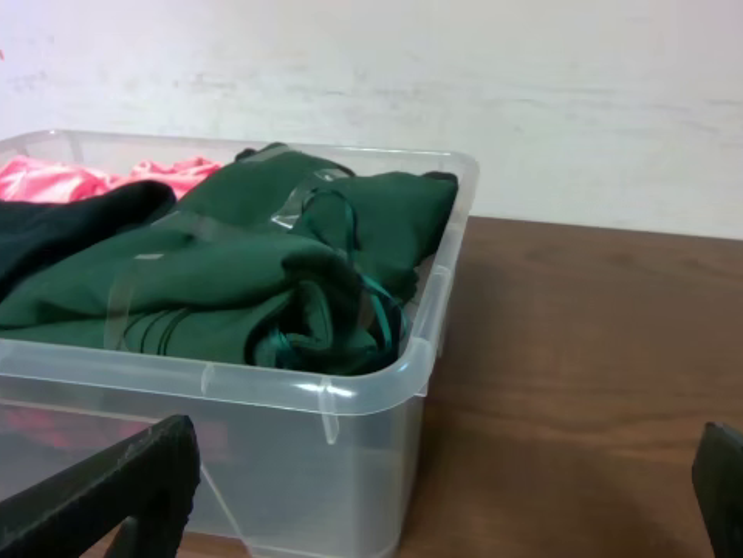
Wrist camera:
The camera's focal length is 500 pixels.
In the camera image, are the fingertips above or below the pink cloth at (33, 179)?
In the camera image, the fingertips are below the pink cloth at (33, 179).
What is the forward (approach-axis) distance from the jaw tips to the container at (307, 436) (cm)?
Looks like 6.8 cm.
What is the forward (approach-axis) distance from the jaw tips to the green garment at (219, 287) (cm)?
Looks like 8.4 cm.
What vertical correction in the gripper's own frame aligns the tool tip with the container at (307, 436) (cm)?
It's 5.6 cm down.
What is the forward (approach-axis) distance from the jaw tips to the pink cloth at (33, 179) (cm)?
Looks like 26.3 cm.
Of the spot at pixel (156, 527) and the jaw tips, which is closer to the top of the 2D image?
The jaw tips are nearer the top of the 2D image than the spot at pixel (156, 527).
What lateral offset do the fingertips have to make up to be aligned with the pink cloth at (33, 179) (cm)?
Looks like 28.4 cm left.
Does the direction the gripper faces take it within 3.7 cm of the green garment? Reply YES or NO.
NO.
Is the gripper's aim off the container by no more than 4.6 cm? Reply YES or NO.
NO.
